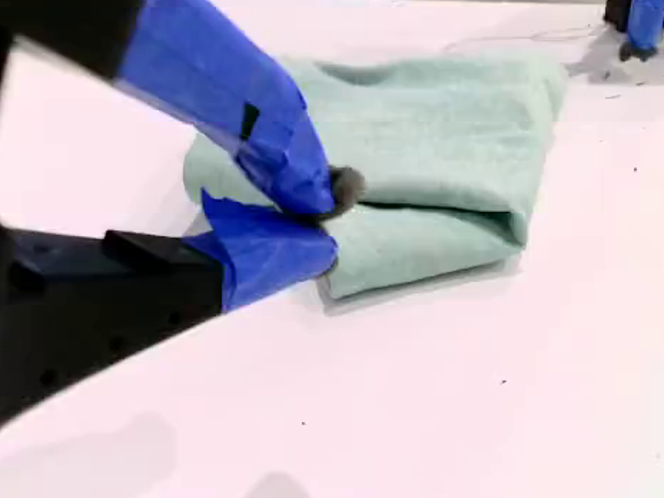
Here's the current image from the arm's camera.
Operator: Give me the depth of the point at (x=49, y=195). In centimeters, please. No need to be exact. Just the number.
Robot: 28
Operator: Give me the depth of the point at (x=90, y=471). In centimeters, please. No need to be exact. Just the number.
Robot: 14
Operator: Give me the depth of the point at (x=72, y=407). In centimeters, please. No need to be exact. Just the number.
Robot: 16
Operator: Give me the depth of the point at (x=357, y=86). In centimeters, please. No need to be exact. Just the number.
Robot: 26
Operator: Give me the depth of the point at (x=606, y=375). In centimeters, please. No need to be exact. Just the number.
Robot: 14
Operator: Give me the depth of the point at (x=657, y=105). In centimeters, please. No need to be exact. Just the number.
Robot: 26
